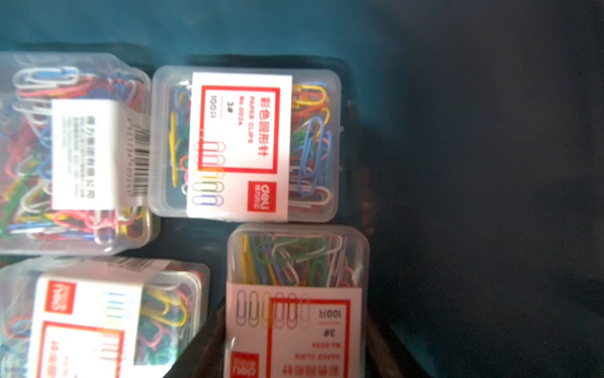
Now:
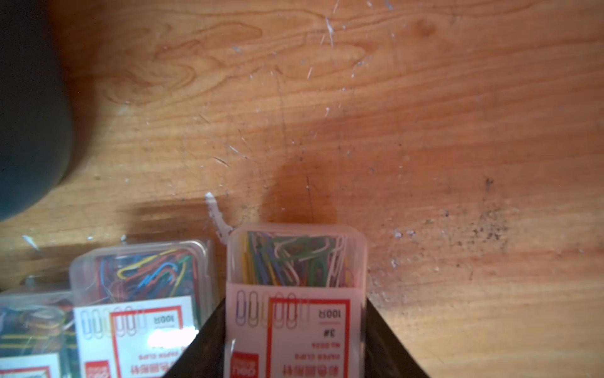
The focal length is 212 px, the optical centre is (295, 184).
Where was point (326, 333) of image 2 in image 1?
moved
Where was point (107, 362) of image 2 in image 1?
out of view
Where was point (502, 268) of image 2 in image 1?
out of view
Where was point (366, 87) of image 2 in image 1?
out of view
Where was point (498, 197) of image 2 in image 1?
out of view
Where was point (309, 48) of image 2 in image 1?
out of view
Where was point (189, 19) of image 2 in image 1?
out of view
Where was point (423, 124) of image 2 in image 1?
out of view
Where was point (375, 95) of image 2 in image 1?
out of view
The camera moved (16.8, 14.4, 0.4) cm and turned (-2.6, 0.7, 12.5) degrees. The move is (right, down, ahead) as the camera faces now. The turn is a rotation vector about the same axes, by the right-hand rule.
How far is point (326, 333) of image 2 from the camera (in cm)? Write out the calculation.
Match in image 1: it moved, so can't triangulate
Depth by eye ~ 6.8 cm
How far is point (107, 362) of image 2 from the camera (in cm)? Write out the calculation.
Match in image 1: out of view, so can't triangulate
Depth by eye ~ 8.7 cm
